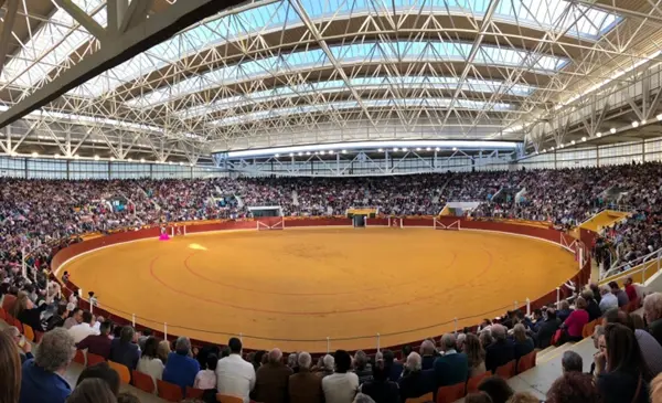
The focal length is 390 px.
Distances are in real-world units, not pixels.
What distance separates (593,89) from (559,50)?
5640mm

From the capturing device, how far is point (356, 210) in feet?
171

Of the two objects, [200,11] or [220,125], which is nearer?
[200,11]

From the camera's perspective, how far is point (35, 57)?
1969cm

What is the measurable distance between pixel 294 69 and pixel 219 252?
14.8 m

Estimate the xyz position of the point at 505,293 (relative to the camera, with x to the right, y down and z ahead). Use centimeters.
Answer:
(793, 415, 1761)

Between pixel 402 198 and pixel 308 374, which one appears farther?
pixel 402 198

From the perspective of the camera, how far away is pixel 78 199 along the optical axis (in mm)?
42344

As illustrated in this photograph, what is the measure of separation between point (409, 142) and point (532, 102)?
1306cm

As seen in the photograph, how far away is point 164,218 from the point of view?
1802 inches

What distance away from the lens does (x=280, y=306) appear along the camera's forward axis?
1638cm

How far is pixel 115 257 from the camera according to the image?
28.5 m

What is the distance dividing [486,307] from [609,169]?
1186 inches

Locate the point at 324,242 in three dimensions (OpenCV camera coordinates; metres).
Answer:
(-0.55, 3.70, 35.22)

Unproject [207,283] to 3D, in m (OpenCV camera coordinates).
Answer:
(-6.47, 4.30, 20.42)

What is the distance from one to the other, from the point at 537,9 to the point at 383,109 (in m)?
20.8

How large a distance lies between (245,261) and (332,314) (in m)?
12.4

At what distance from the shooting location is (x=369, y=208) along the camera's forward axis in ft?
175

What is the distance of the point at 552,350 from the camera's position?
27.8 feet

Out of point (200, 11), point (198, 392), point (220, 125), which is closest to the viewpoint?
point (200, 11)

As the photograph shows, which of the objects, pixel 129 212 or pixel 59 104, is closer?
pixel 59 104

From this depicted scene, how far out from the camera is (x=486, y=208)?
4784 centimetres

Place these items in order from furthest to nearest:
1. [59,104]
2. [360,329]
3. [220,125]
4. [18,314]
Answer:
1. [220,125]
2. [59,104]
3. [360,329]
4. [18,314]
